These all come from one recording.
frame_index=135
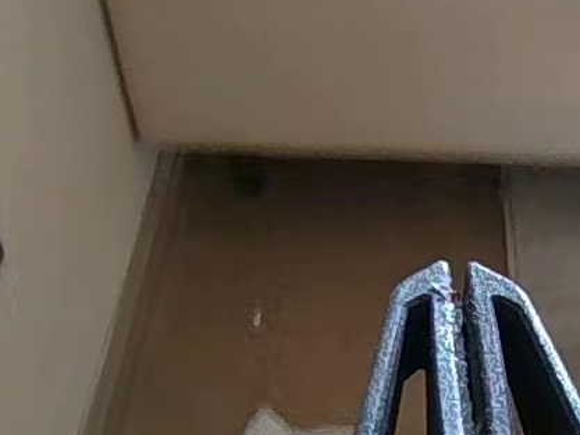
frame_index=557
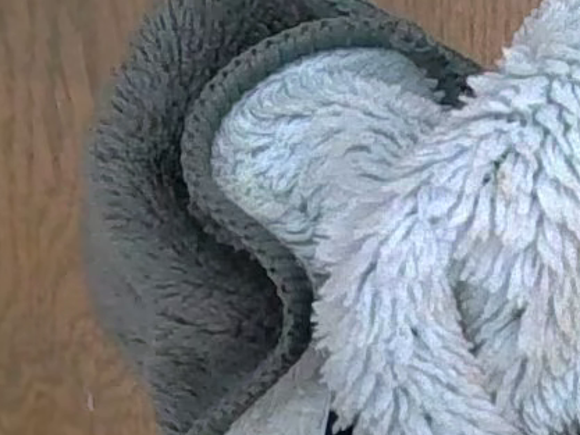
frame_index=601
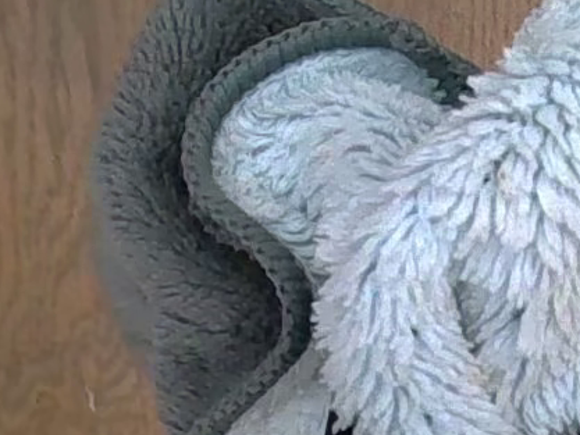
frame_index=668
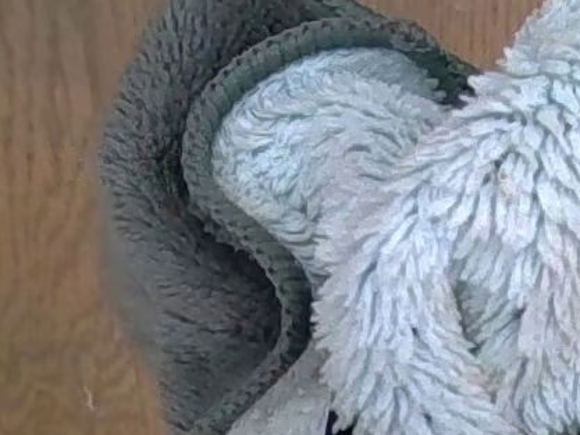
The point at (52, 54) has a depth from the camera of 18.1 inches.
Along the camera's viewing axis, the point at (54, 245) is 19.2 inches out.
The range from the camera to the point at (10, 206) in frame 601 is 19.0 inches.
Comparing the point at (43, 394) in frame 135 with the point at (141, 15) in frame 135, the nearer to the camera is the point at (43, 394) in frame 135.
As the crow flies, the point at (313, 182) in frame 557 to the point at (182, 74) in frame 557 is 1.1 inches.
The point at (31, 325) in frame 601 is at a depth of 19.8 inches.
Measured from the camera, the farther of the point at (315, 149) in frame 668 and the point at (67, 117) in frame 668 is the point at (67, 117) in frame 668.
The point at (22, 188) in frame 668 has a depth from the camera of 18.9 inches.
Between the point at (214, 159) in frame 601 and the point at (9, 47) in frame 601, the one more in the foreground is the point at (214, 159) in frame 601.
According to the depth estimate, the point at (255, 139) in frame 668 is 5.2 inches from the camera.
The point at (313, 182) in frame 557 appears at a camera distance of 5.0 inches.
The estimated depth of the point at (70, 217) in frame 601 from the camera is 19.0 inches.
